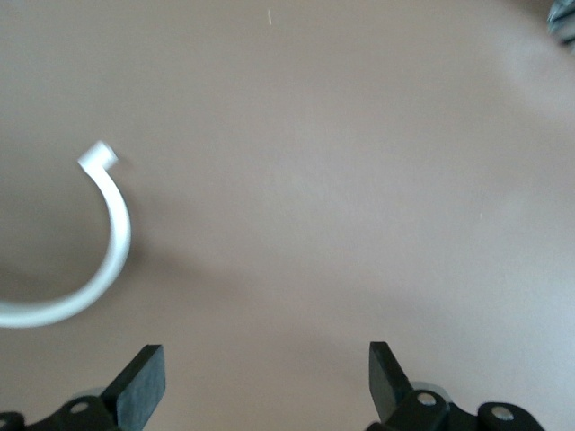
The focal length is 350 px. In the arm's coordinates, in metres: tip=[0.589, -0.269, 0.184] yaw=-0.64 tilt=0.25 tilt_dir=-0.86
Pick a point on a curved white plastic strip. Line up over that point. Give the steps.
Curved white plastic strip: at (16, 314)
Where the gripper would land: (234, 256)
Offset right in the image ≈ -0.188 m
Offset up in the image ≈ -0.035 m
Image right, in the arm's axes = (cos(yaw), sin(yaw)) = (cos(-0.64), sin(-0.64)) = (0.802, -0.597)
Image up, in the arm's axes = (-sin(yaw), cos(yaw)) = (0.597, 0.802)
Move = offset right × image right + offset up × image up = -0.188 × (0.802, -0.597) + (-0.035) × (0.597, 0.802) = (-0.172, 0.084) m
Goal = tip + move = (0.589, -0.269) + (-0.172, 0.084) = (0.417, -0.185) m
Distance to move = √((-0.172)² + 0.084²) = 0.191 m
Lined up before moving (within 0.02 m)? 0.191 ≥ 0.02, so no
